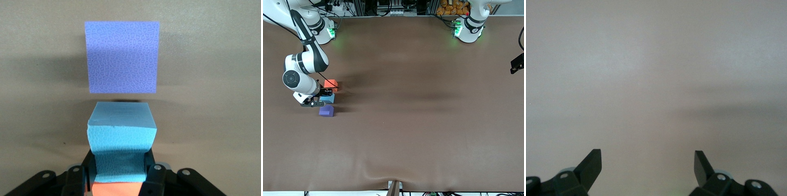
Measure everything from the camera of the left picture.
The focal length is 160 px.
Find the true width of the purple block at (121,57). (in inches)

2 inches

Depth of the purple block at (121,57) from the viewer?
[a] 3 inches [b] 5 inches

[b] 5 inches

